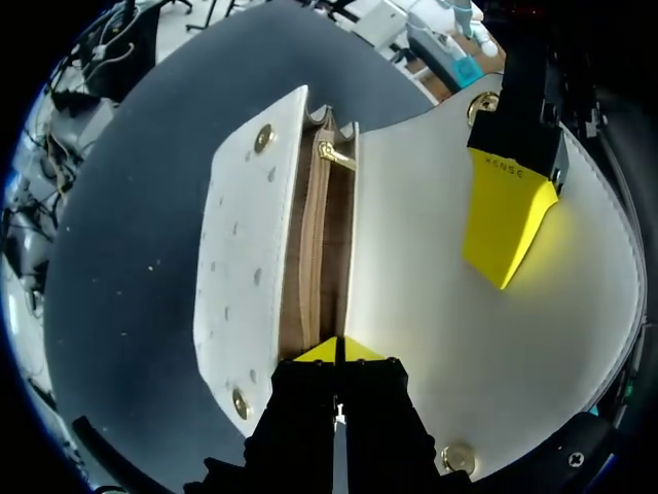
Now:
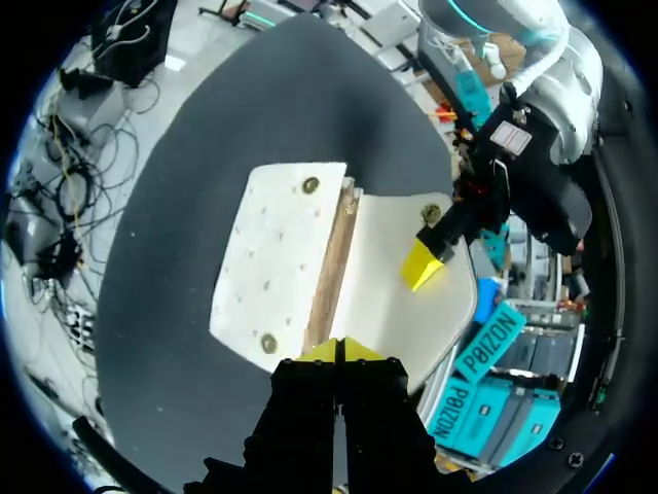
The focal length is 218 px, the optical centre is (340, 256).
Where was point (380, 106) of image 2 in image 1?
[366, 78]
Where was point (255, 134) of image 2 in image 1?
[201, 106]
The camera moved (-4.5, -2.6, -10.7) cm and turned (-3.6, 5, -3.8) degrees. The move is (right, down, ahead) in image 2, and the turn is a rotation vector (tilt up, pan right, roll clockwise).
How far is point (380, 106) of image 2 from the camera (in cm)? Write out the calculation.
In image 1: (366, 78)
Lens distortion: too large to triangulate
Depth ~ 41.8 cm
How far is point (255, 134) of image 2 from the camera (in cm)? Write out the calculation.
In image 1: (201, 106)
Lens distortion: too large to triangulate
Depth ~ 25.0 cm
